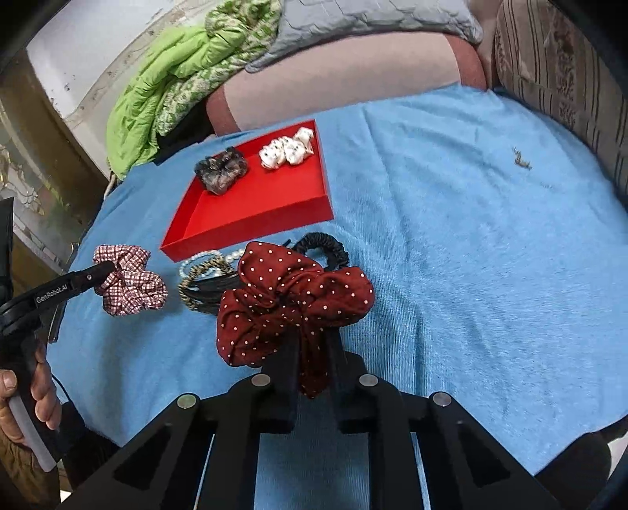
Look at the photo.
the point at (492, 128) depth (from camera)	0.269 m
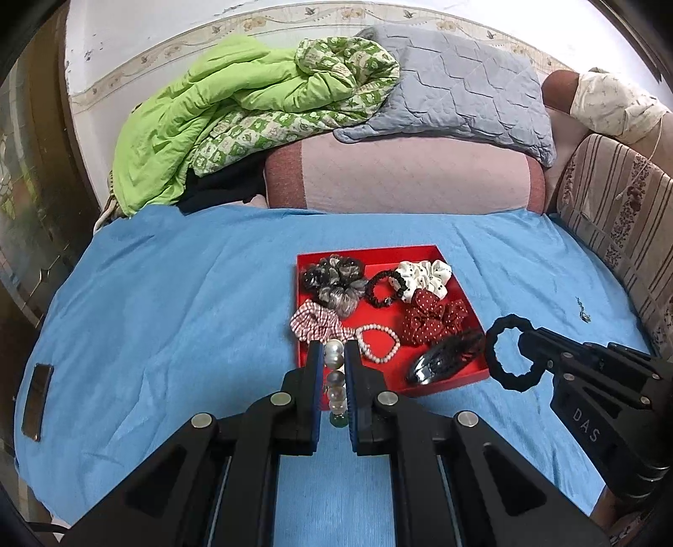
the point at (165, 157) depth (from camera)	0.488 m
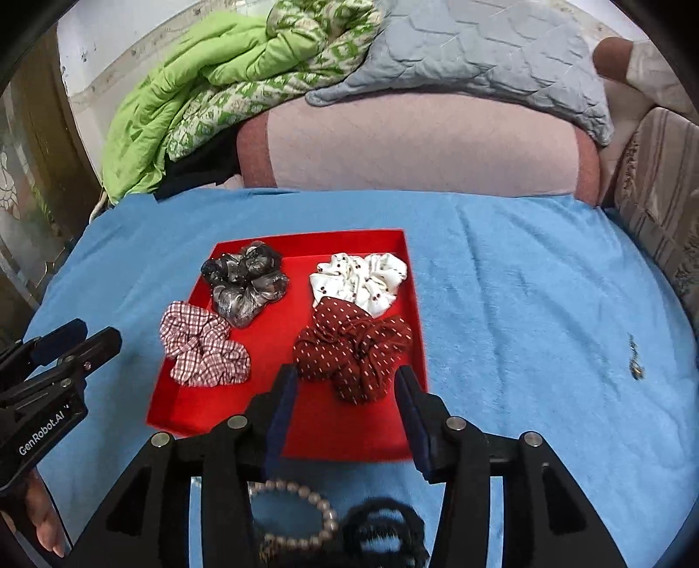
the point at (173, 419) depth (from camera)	0.202 m
